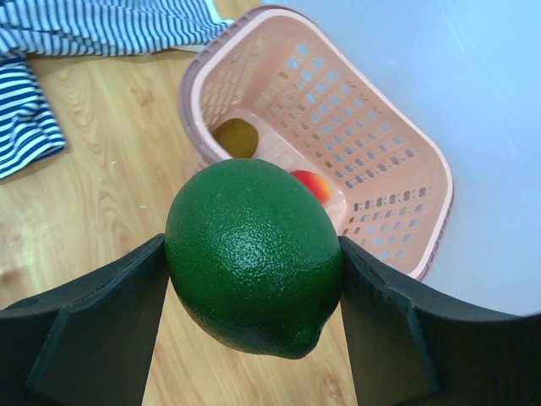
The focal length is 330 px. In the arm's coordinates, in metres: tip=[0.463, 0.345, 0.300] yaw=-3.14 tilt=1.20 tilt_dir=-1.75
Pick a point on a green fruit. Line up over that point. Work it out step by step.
Green fruit: at (254, 254)
Going straight down, the gripper lands at: (253, 244)
Offset right in the picture: about -0.017 m
Offset up in the picture: about -0.011 m
Picture right, in the arm's axes = (cos(yaw), sin(yaw)) = (cos(-3.14), sin(-3.14)) = (-1.000, -0.002)
Picture up, in the arm's axes = (-sin(yaw), cos(yaw)) = (0.002, -1.000)
Move = offset right * picture right + offset up * picture up = -0.017 * (-1.000, -0.002) + (-0.011) * (0.002, -1.000) = (0.017, 0.011) m
Target = tip + move = (0.463, 0.345) + (0.017, 0.011) = (0.480, 0.356) m
Distance to move = sqrt(0.017^2 + 0.011^2) = 0.02025 m
Lined up to begin with (within 0.02 m)? 0.02025 >= 0.02, so no
